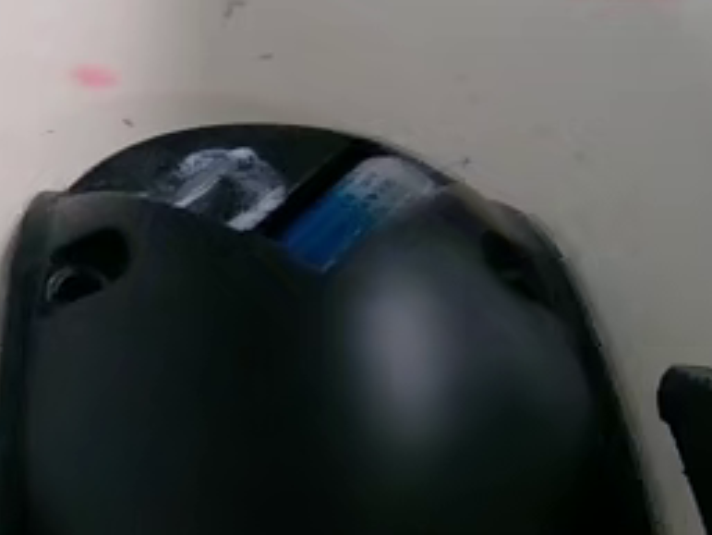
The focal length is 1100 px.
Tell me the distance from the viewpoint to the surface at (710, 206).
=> 161 mm
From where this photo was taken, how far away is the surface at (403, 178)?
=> 119 mm
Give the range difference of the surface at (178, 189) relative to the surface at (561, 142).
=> -49 mm
